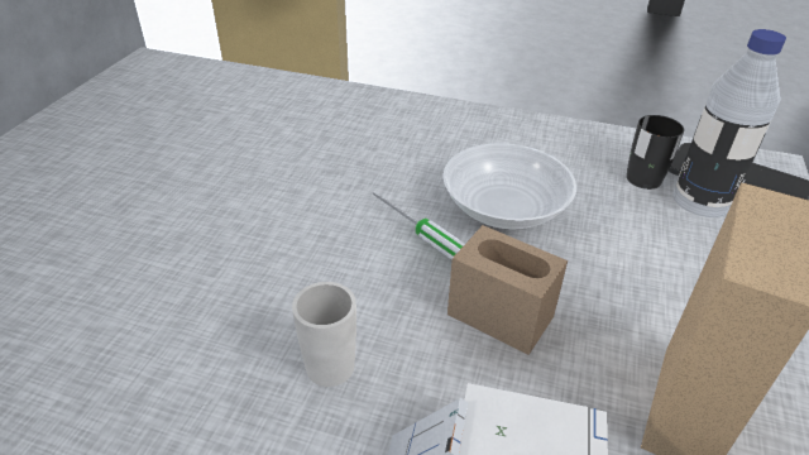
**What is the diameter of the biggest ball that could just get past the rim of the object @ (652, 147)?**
about 48 millimeters

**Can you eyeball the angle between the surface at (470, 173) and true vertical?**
about 43 deg

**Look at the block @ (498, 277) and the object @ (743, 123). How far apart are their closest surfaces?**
about 243 millimeters

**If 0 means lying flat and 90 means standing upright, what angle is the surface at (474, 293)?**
about 90 deg

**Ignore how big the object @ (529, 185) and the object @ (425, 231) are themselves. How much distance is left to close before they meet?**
about 30 millimeters

